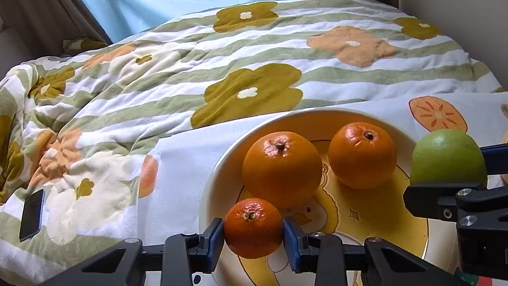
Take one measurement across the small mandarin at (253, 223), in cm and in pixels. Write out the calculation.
Real size: about 3.5 cm
Opposite edges: (253, 198), (253, 259)
Size in the image = 259 - 198 = 61 px
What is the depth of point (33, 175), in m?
0.55
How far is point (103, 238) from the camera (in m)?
0.41
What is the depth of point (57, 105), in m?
0.69
